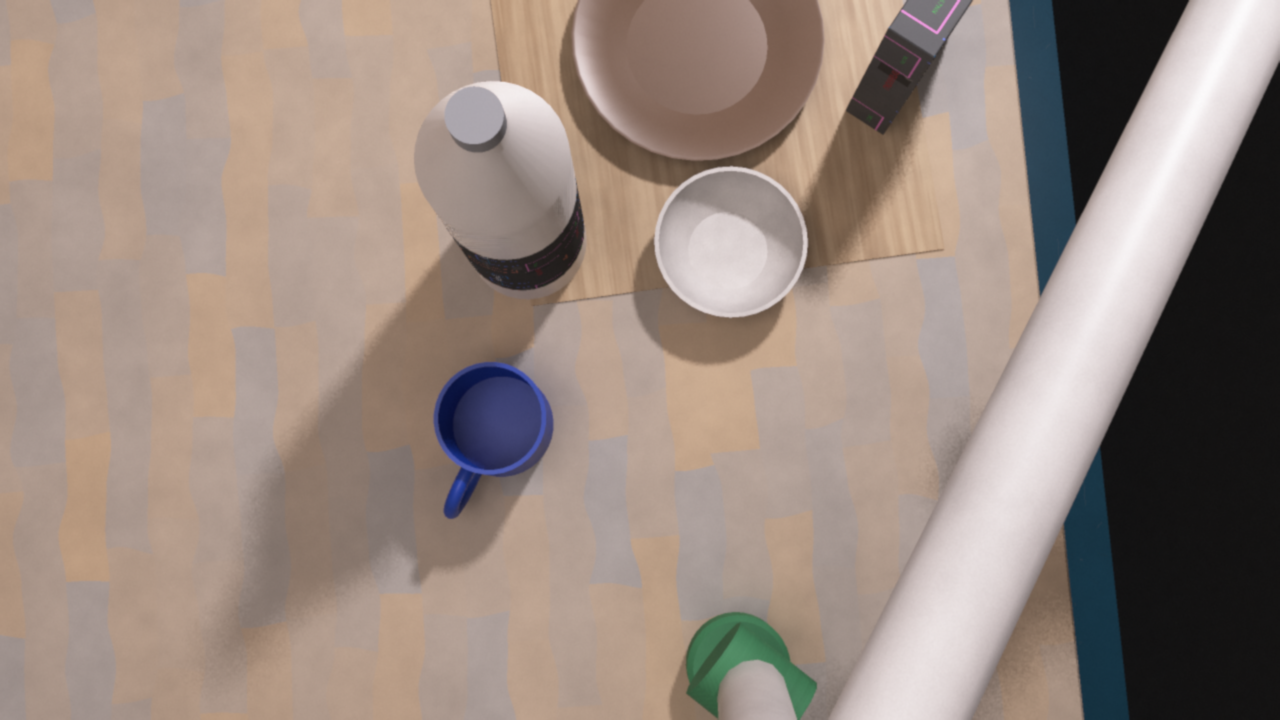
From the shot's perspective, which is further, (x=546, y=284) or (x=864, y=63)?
(x=864, y=63)

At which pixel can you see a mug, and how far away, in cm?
(490, 426), 94.1 cm

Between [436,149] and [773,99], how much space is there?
34.6 centimetres

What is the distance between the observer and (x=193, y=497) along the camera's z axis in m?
0.939

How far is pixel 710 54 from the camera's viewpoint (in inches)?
38.21

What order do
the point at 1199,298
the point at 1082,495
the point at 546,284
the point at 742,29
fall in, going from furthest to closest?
the point at 1082,495, the point at 1199,298, the point at 742,29, the point at 546,284

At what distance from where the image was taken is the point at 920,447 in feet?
3.095

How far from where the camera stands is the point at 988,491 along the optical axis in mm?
444

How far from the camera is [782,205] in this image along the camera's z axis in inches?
36.86

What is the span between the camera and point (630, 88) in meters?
0.964

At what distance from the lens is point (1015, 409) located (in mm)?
456

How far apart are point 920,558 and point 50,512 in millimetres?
721

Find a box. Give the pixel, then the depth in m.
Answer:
(904, 59), 0.827 m

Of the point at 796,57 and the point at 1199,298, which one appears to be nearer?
the point at 796,57

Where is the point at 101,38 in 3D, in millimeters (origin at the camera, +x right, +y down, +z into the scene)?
(-408, -243, 978)

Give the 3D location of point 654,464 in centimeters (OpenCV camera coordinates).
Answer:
(1.1, 7.6, 94.2)

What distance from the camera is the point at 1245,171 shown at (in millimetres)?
1201

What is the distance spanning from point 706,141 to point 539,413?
0.235 metres

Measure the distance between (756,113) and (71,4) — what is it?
52.6 cm
